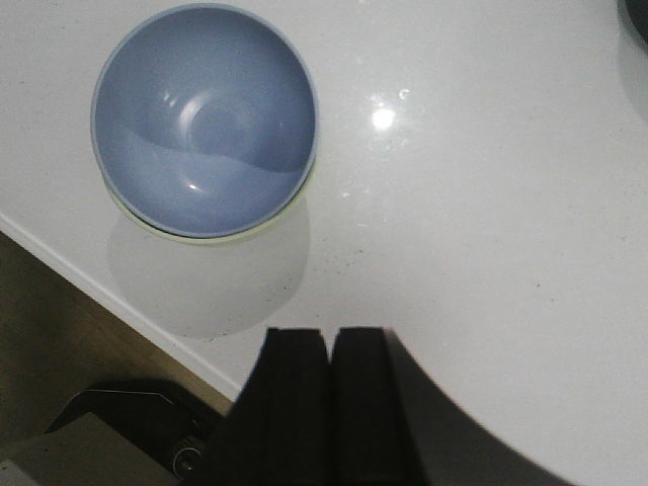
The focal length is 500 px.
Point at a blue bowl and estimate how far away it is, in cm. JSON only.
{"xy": [206, 108], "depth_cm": 35.5}
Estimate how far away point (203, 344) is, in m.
0.325
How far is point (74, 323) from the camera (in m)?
1.076
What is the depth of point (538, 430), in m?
0.306
